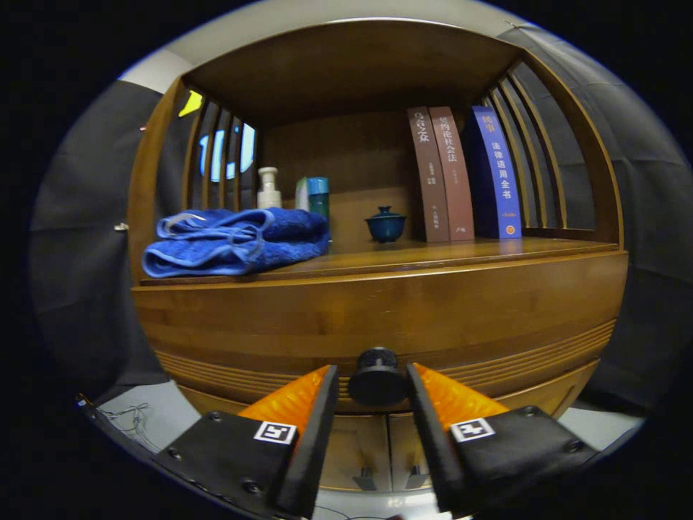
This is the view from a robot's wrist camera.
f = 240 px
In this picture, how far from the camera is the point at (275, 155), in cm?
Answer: About 49.7 cm
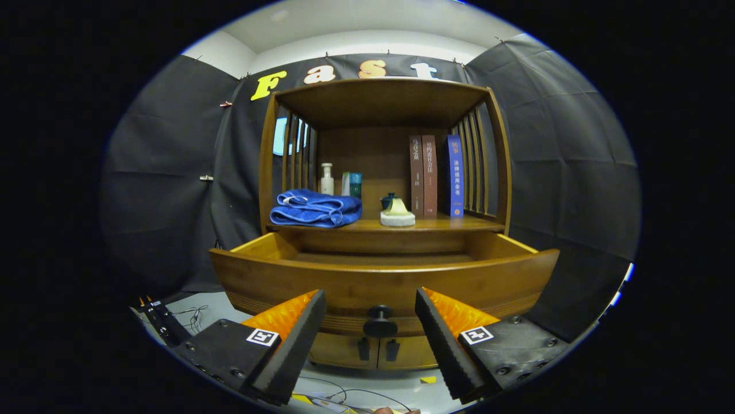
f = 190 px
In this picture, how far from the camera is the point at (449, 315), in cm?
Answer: About 9.4 cm
